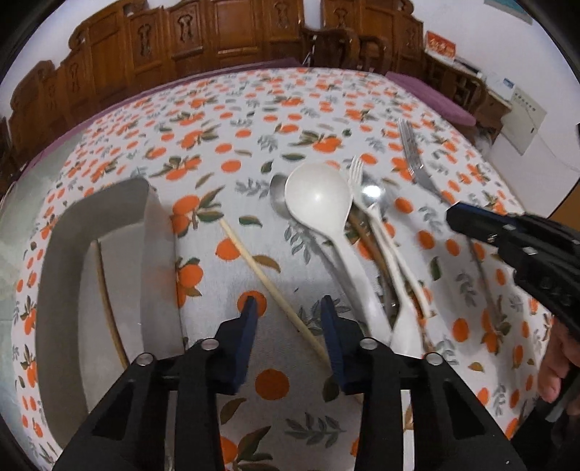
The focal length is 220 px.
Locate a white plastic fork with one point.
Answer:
[357, 170]

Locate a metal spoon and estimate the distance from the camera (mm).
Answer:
(279, 192), 188 mm

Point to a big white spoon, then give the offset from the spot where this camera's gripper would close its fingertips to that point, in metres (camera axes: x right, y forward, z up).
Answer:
[319, 199], offset (0.025, 0.050, 0.073)

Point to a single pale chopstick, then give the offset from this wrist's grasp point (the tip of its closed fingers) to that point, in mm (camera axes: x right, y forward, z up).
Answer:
(270, 286), offset (-13, 27, 6)

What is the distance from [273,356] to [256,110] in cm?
32.7

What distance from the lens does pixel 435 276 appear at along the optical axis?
0.163 metres

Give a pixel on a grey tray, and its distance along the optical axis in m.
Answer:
[160,261], 0.132 m

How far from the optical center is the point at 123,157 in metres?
0.245

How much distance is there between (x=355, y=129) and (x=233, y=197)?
20.3 cm

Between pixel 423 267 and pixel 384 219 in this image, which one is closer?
pixel 423 267

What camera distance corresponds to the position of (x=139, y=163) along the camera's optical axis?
233 mm

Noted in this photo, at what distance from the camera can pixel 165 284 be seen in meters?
0.131

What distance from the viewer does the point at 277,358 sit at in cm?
13.2

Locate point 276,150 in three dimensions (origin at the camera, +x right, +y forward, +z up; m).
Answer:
(-0.016, 0.239, 0.110)

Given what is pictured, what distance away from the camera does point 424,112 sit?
1.161 feet

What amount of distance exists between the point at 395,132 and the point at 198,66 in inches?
41.42

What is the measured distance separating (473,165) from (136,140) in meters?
0.563

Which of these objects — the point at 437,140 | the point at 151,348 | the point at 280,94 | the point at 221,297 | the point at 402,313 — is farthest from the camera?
the point at 280,94

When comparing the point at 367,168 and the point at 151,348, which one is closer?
the point at 151,348

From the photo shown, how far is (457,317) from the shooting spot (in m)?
0.143

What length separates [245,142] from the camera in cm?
24.7

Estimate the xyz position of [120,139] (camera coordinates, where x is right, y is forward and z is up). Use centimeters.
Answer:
(-30.0, 27.7, 19.0)
